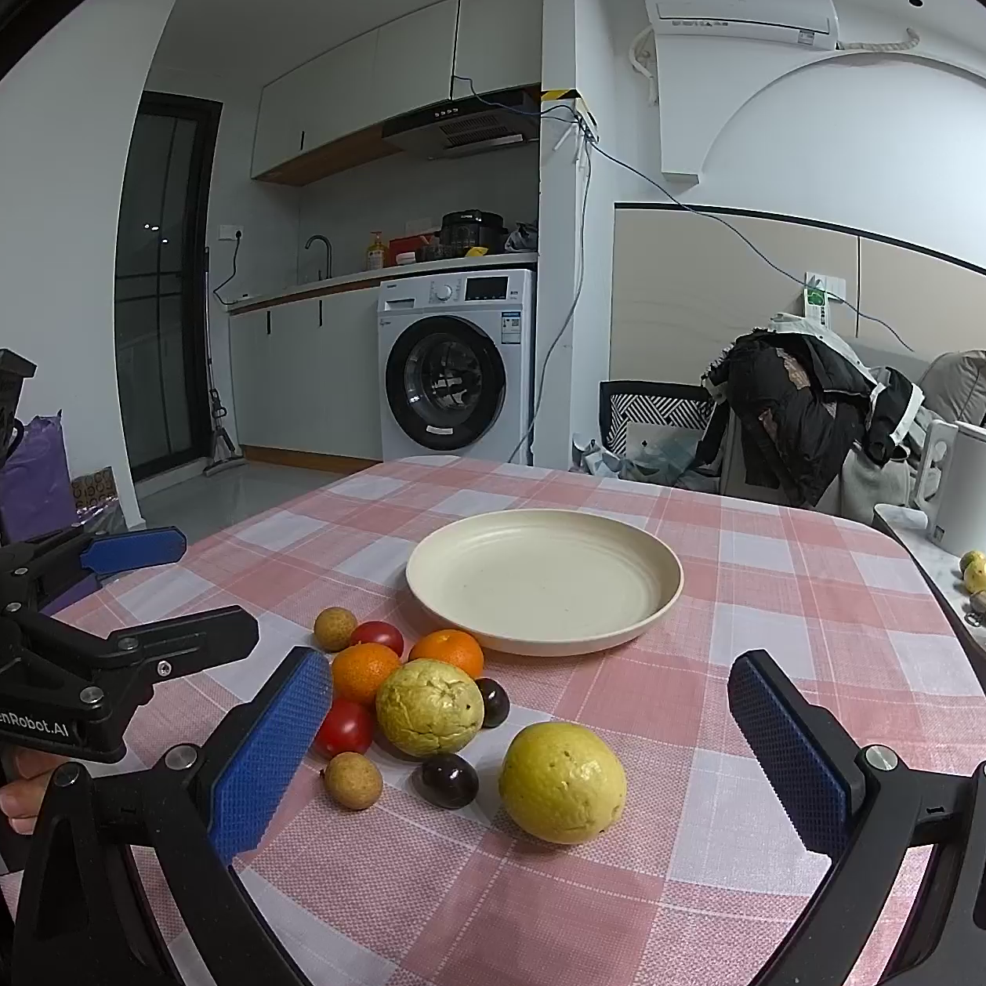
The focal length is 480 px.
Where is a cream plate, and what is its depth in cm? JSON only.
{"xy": [536, 583], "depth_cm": 36.1}
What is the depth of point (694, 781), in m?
0.19
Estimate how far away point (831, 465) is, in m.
1.03
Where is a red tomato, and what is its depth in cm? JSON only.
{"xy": [349, 725], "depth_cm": 19.7}
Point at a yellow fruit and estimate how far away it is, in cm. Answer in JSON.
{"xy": [562, 781], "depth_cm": 15.1}
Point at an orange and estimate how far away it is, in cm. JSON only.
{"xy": [453, 647], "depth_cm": 24.7}
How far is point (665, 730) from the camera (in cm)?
22.7
